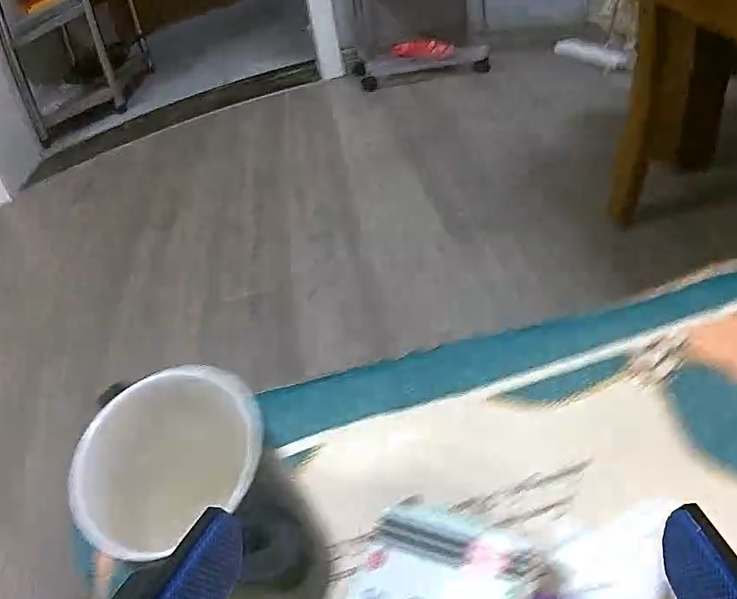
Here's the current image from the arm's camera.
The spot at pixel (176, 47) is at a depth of 240.8 centimetres.
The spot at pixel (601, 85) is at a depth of 120.4 centimetres.
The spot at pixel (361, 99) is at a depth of 131.5 centimetres.
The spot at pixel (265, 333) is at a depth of 73.2 centimetres.
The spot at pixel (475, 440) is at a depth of 28.3 centimetres.
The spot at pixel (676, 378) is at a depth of 28.4 centimetres.
